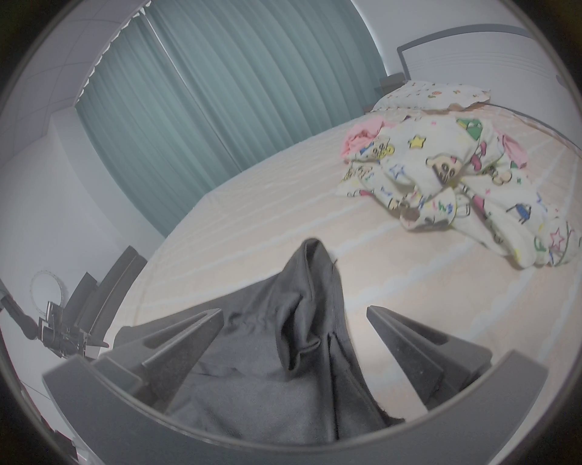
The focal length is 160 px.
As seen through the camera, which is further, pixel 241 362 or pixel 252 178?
pixel 252 178

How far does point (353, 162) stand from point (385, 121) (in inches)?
6.72

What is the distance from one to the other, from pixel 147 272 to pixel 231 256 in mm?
655

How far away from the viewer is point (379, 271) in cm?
15.7

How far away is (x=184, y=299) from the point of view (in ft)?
0.940

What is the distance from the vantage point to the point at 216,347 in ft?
0.520

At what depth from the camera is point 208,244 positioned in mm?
431

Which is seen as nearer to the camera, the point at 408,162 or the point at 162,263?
the point at 408,162

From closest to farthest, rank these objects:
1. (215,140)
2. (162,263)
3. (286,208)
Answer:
(286,208) < (162,263) < (215,140)

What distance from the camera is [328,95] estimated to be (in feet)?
3.626

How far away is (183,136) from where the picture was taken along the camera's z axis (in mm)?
1257

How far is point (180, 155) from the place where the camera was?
137.7 cm

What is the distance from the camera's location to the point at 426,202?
13.8 cm

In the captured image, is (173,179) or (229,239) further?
(173,179)

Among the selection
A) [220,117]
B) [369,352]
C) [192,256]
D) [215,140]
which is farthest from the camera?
[215,140]

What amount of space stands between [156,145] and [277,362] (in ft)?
7.053

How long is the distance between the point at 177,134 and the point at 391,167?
1.910 m

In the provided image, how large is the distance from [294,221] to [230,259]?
0.155m

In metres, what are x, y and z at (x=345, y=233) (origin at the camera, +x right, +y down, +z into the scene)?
(0.080, 0.001, 0.224)

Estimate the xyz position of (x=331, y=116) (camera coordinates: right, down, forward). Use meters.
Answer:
(0.377, -1.076, 1.222)

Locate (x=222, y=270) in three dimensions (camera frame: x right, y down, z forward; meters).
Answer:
(-0.137, 0.076, 0.297)

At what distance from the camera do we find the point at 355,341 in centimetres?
11.9

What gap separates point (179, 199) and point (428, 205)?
2.240 m
